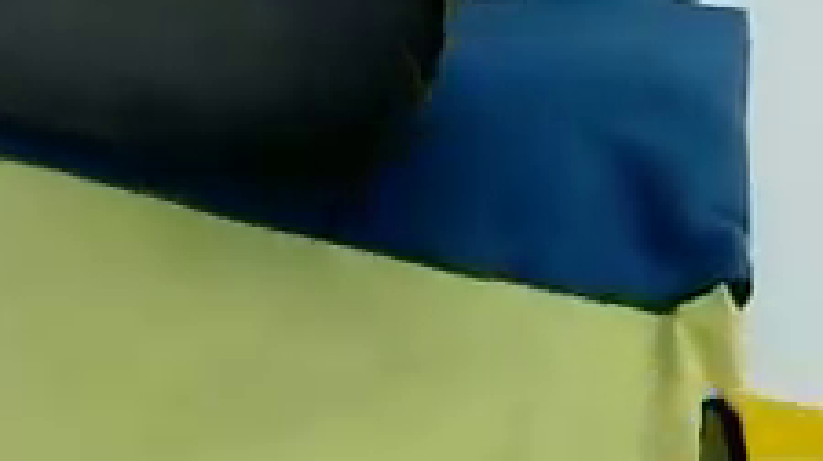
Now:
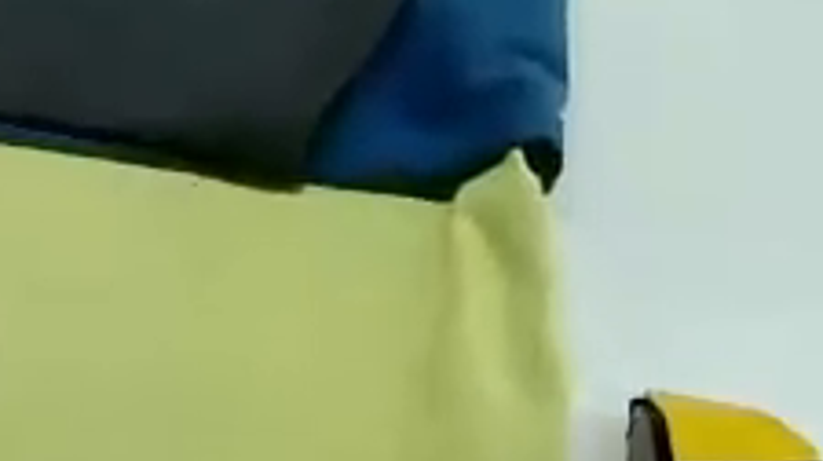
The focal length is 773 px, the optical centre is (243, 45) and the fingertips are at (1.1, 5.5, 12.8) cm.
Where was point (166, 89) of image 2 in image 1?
[389, 194]
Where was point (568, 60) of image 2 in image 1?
[750, 219]
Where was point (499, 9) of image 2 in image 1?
[694, 166]
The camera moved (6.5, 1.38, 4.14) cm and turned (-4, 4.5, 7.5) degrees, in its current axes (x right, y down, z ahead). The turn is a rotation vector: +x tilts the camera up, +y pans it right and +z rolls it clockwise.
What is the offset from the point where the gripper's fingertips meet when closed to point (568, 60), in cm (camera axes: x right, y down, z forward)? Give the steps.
Match in image 1: (750, 219)
Lens distortion: too large to triangulate
Depth by eye ≈ 16.3 cm
Right of the camera ≈ 7.3 cm
Down from the camera ≈ 0.3 cm
Offset = (right, down, depth) − fingertips = (7.3, 0.3, 16.3) − (1.1, 5.5, 12.8) = (6.2, -5.2, 3.5) cm
Between the fingers? no
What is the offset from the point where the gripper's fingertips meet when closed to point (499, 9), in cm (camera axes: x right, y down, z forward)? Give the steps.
Match in image 1: (694, 166)
Lens distortion: too large to triangulate
Depth by eye ≈ 17.4 cm
Right of the camera ≈ 6.0 cm
Down from the camera ≈ -0.8 cm
Offset = (right, down, depth) − fingertips = (6.0, -0.8, 17.4) − (1.1, 5.5, 12.8) = (4.9, -6.3, 4.6) cm
Between the fingers? no
